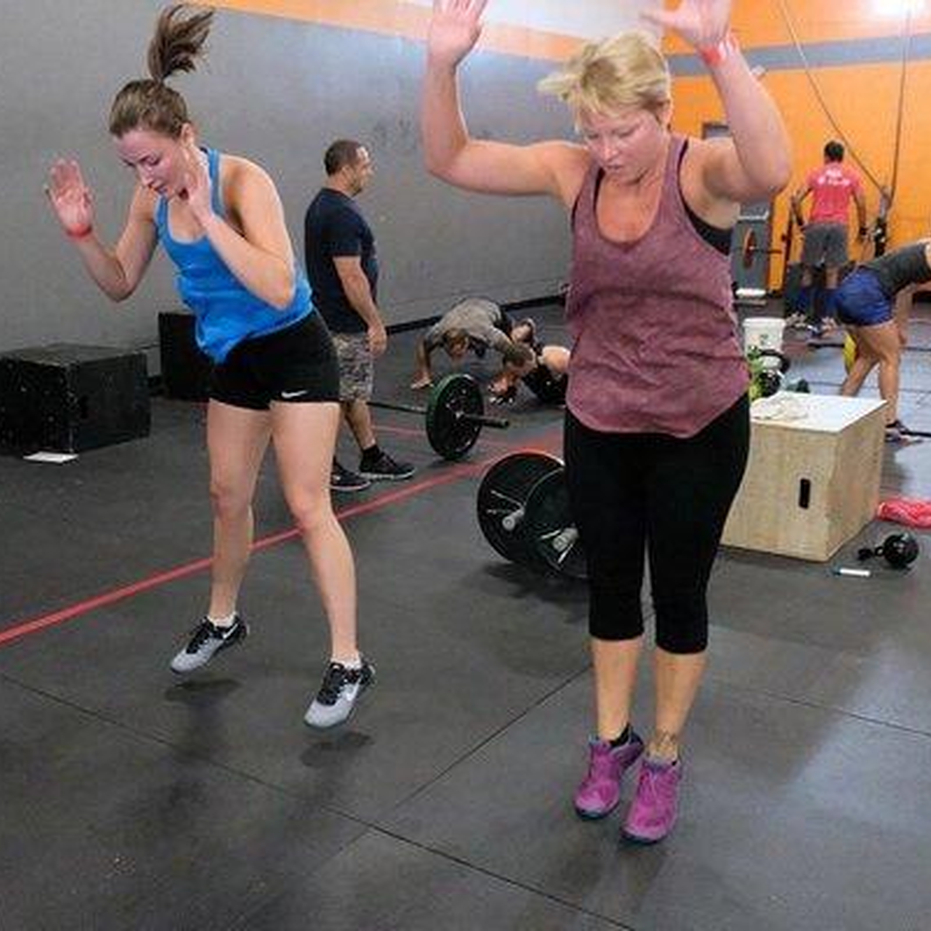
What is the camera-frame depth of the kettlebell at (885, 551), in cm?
311.3
